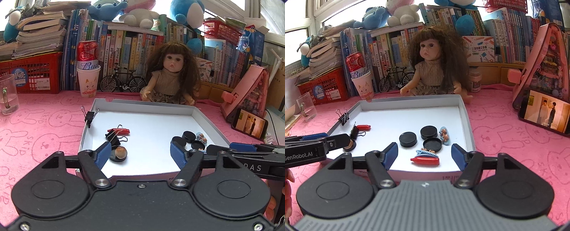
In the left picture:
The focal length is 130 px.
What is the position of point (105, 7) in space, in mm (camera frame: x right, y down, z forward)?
(-136, -390, 365)

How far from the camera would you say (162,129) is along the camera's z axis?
0.32 meters

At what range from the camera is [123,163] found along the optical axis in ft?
0.68

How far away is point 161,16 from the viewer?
425mm

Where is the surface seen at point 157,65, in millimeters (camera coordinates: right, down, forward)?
(53, -154, 419)

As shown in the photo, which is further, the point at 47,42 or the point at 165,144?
the point at 47,42

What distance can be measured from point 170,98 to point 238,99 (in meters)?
0.26

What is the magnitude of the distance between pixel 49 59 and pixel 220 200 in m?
0.50

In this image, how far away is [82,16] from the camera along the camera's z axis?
323mm

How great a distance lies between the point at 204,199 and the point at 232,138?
385mm

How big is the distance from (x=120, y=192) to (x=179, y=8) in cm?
61.6

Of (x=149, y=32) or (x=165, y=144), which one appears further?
(x=149, y=32)

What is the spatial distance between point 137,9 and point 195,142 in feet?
1.75

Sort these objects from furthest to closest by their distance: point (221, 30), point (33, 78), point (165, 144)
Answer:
point (221, 30), point (33, 78), point (165, 144)

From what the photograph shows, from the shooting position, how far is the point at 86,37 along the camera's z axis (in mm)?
374

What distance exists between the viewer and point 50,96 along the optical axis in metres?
0.37

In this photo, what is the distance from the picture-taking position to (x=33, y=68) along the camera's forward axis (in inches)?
13.31

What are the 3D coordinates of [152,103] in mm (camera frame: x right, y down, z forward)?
(30, -25, 369)

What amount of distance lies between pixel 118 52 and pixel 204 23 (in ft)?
1.65

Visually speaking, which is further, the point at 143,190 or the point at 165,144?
the point at 165,144

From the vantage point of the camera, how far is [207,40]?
0.56 metres

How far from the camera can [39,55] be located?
0.32 meters

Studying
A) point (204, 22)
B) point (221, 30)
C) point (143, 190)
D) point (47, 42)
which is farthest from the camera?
point (204, 22)
